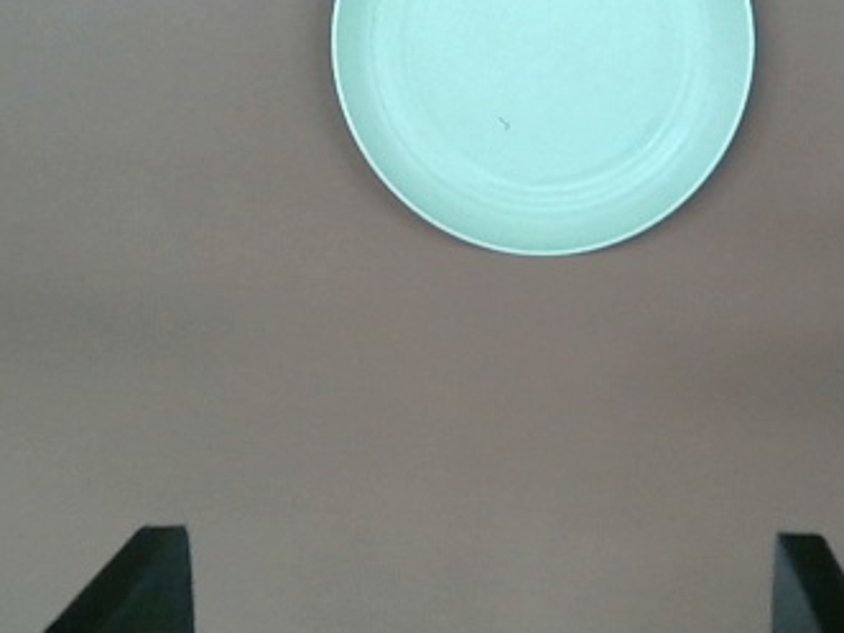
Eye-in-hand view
Up or down relative to the camera picture to get the arm pointing at the plate at (541,37)? Answer: Up
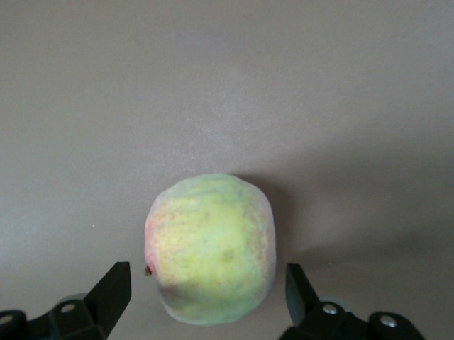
Up or down relative to the camera picture to get the arm pointing at the fruit at (210,242)? Answer: Up
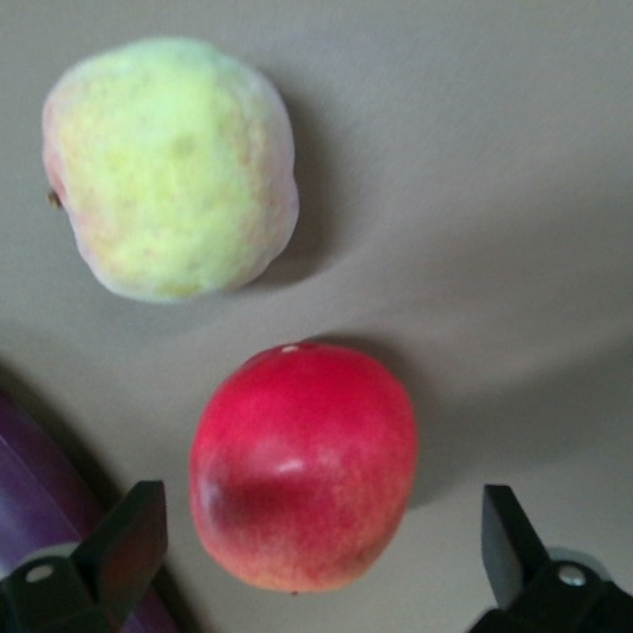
Up or down relative to the camera picture to get the arm pointing at the fruit at (303,458)? Answer: Up
